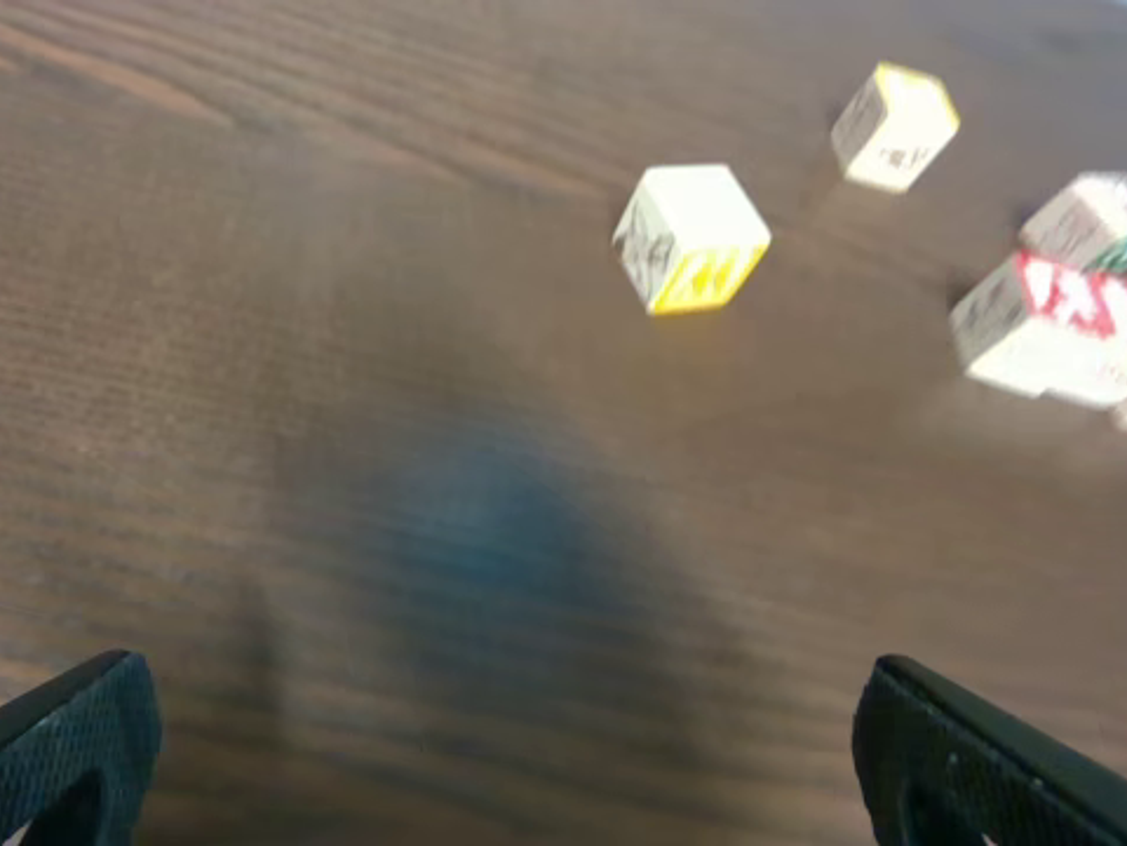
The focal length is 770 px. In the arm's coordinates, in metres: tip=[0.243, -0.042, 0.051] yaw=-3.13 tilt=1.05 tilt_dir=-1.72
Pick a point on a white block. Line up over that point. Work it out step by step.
White block: pixel (1102, 226)
Spot straight below the gripper: (407, 772)
Error right in the image: about 0.241 m
Error up in the image: about 0.190 m
Image right, in the arm's axes = (cos(yaw), sin(yaw)) = (cos(-3.13), sin(-3.13)) = (-1.000, -0.012)
Image up, in the arm's axes = (-sin(yaw), cos(yaw)) = (0.012, -1.000)
Move = error right * image right + error up * image up = 0.241 * (-1.000, -0.012) + 0.190 * (0.012, -1.000) = (-0.239, -0.193) m
Target = tip + move = (0.243, -0.042) + (-0.239, -0.193) = (0.004, -0.235) m
Distance to move = sqrt((-0.239)^2 + (-0.193)^2) = 0.307 m
Lined up already (within 0.02 m)? 0.307 >= 0.02, so no
